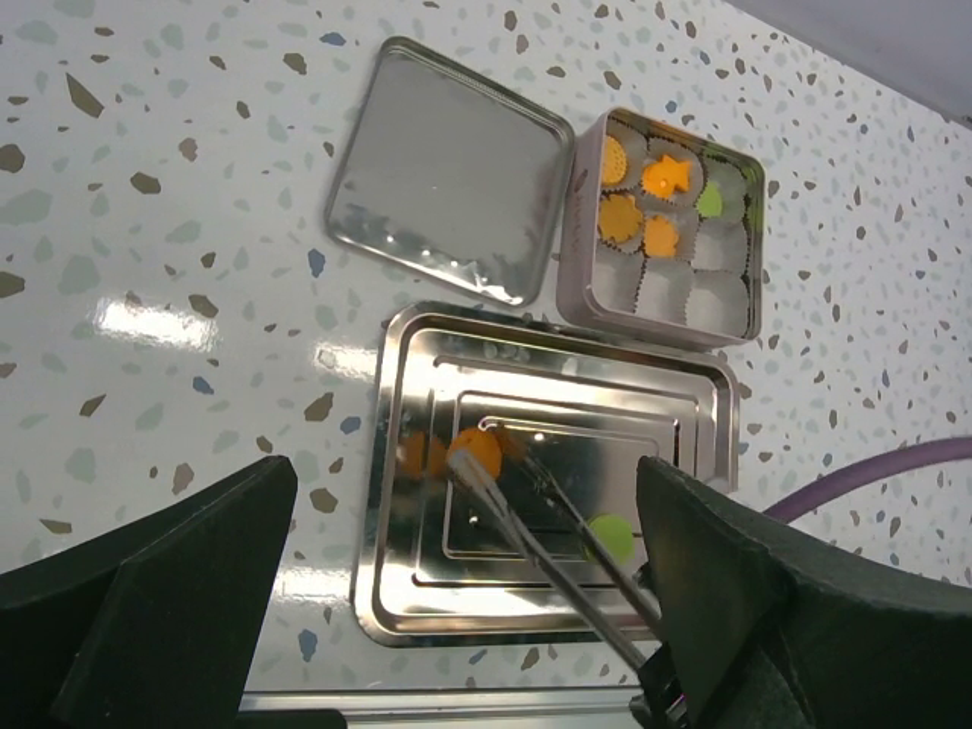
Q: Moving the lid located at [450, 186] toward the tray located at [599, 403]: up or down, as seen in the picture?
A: Down.
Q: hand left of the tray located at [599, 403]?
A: Yes.
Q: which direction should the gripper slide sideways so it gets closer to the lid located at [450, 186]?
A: Left.
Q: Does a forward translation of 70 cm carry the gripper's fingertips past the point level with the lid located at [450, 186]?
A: Yes.
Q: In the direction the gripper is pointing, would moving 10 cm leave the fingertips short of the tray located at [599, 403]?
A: Yes.
